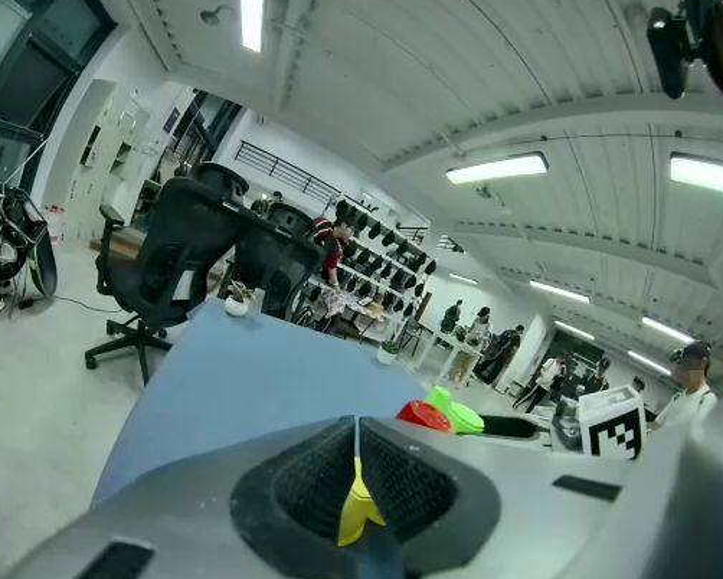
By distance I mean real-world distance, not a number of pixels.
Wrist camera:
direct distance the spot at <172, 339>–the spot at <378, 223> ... 9.0 feet
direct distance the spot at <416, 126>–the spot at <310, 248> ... 7.4 feet
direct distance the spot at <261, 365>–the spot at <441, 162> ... 10.4 feet
